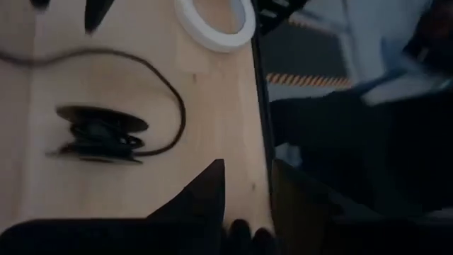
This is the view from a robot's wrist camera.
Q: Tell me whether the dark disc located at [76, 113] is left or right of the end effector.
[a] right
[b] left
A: [b] left
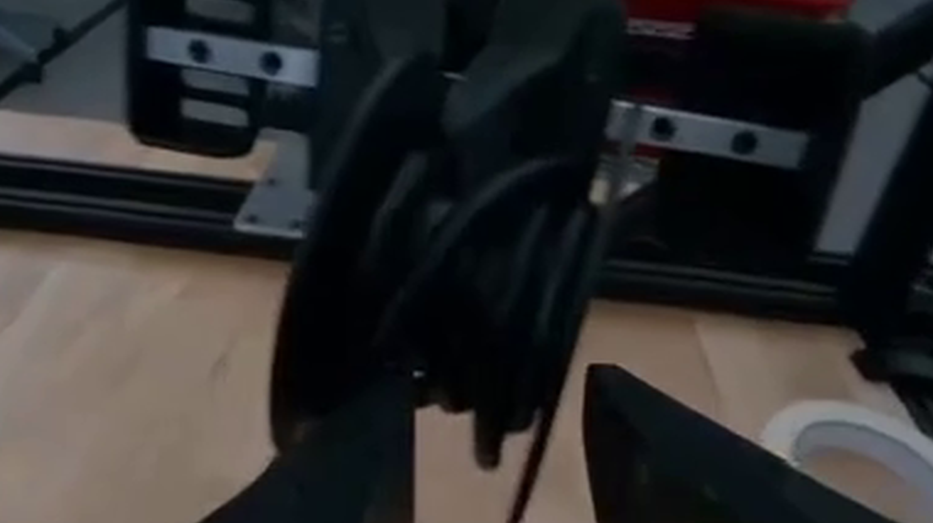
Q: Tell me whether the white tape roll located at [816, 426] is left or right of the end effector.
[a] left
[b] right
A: [b] right
